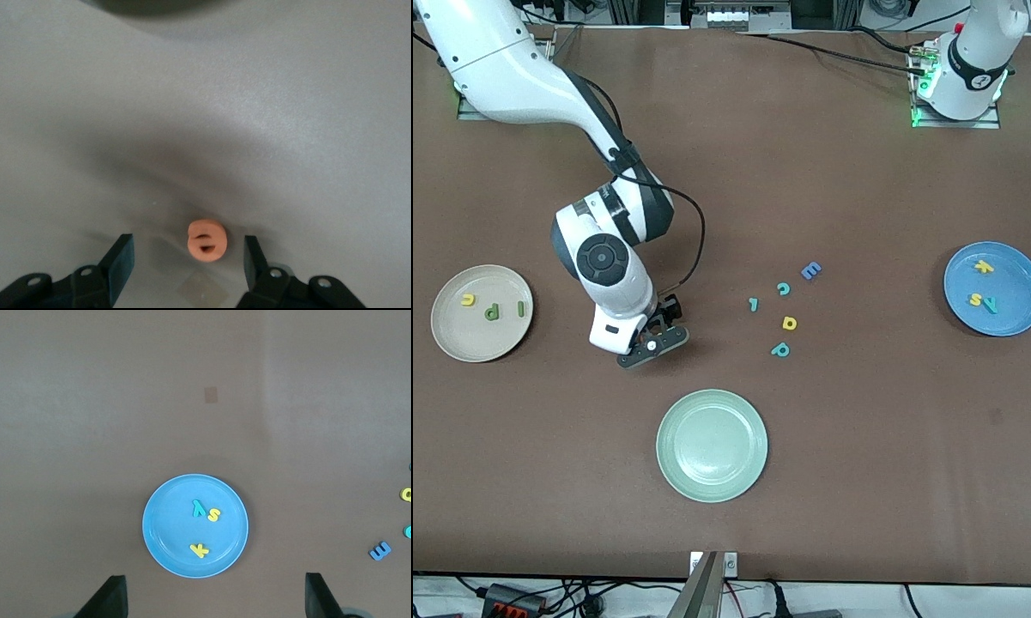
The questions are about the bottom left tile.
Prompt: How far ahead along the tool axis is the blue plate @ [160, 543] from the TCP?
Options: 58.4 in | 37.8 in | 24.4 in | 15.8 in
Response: 15.8 in

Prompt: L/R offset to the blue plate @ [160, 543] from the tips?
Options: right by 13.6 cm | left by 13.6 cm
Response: left by 13.6 cm

